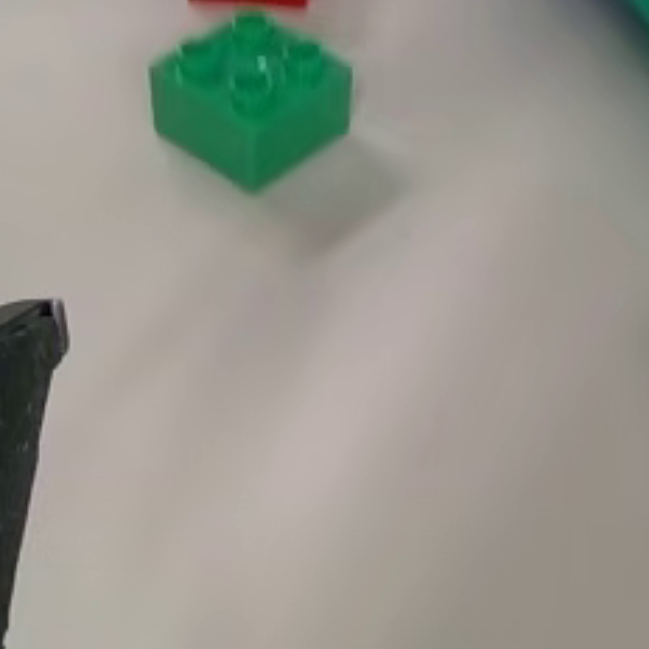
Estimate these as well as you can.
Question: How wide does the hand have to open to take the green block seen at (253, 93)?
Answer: Around 41 mm.

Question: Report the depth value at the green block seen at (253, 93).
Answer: Around 244 mm.

